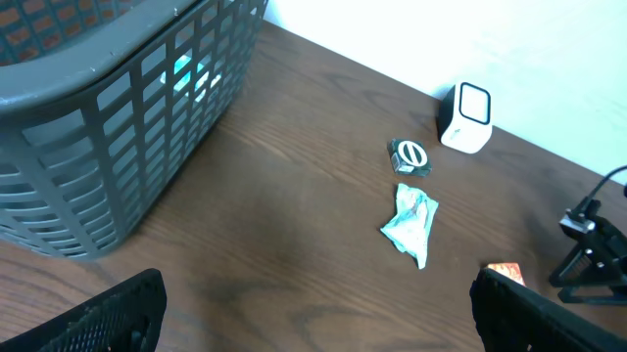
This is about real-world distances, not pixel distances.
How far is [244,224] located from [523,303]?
14.38 inches

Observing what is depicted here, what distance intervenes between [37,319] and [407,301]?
1.311ft

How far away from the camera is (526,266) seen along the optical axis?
52.4 centimetres

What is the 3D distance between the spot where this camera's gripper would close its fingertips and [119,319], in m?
0.051

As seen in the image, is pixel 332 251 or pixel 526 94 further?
pixel 526 94

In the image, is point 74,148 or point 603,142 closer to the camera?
point 74,148

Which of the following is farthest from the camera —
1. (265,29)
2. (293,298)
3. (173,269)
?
(265,29)

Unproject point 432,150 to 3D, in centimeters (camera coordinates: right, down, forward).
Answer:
(22.6, -5.2, 61.8)

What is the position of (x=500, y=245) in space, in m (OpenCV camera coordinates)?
(0.309, 0.116, 0.531)

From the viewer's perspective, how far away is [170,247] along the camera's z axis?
0.363 m

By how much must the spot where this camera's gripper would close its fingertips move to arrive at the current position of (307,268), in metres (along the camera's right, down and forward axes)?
(-0.010, 0.082, 0.307)

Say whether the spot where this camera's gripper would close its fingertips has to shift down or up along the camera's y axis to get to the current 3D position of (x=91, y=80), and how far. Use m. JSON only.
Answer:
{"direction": "up", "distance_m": 0.078}

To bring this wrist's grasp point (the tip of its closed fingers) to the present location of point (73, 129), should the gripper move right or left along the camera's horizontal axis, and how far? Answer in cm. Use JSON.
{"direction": "left", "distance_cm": 12.6}

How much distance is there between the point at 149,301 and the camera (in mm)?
89

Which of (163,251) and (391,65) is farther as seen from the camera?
(391,65)

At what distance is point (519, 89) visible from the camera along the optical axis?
67.4 centimetres

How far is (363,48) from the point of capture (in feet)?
2.254

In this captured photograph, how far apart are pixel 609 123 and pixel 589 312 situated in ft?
1.396

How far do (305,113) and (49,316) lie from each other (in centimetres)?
42.8

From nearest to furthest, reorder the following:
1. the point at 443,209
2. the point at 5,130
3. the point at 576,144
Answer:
the point at 5,130 → the point at 443,209 → the point at 576,144

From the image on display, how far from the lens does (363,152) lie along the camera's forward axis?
0.553 metres

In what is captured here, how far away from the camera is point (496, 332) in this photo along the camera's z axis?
79 millimetres

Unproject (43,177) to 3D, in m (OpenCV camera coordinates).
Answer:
(-0.153, 0.000, 0.177)

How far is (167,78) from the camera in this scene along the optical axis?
22.7 centimetres

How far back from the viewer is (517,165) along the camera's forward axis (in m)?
0.681

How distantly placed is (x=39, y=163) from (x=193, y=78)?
0.141 metres

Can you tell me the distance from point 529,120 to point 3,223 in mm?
880
